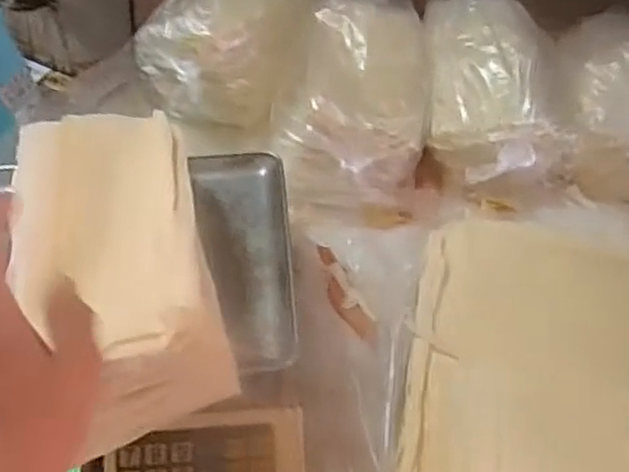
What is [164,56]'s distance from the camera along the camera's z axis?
0.78m

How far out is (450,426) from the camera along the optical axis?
0.51 metres

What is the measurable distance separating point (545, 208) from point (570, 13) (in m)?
0.57

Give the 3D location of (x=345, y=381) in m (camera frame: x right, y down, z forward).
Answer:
(0.025, 0.119, 0.569)

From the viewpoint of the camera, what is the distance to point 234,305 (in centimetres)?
50.8

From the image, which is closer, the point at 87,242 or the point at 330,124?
the point at 87,242

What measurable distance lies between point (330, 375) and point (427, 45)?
43.0 cm

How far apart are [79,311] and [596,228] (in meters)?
0.52

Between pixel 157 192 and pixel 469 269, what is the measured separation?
1.001 feet

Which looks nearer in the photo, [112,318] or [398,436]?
[112,318]

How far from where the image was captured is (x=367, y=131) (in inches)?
27.02

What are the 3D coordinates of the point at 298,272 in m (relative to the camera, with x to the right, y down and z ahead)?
(-0.014, 0.034, 0.644)

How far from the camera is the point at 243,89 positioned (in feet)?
2.56

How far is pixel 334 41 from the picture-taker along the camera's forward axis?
2.546 ft

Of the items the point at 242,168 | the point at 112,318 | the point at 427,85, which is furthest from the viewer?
the point at 427,85

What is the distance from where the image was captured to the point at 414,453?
1.684 ft

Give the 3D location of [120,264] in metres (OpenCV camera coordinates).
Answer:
(-0.120, 0.017, 0.428)

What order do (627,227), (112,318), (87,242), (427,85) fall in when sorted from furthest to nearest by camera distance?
1. (427,85)
2. (627,227)
3. (87,242)
4. (112,318)

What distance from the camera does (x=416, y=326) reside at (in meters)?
0.60

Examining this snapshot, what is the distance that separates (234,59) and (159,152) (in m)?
0.30

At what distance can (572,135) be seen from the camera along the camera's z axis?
708 millimetres

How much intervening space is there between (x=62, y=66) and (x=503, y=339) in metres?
0.71

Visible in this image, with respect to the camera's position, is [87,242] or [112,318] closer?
[112,318]
